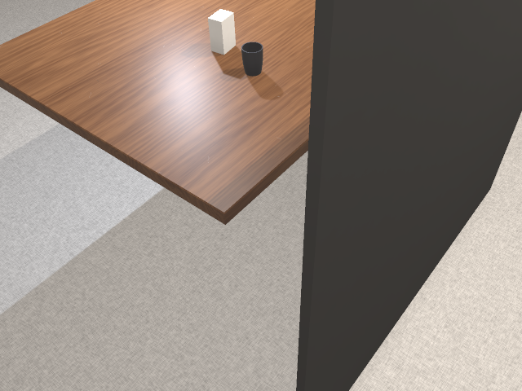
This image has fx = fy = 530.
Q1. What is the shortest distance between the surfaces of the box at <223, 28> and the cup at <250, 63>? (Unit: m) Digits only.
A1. 0.075

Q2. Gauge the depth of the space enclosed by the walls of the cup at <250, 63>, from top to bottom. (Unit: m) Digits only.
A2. 0.057

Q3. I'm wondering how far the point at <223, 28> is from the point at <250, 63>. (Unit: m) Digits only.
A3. 0.119

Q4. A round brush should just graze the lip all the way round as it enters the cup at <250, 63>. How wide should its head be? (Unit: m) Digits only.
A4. 0.042

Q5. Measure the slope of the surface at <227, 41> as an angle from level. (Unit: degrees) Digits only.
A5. 90

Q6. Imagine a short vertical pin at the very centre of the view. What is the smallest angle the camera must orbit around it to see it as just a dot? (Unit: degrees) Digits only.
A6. 44

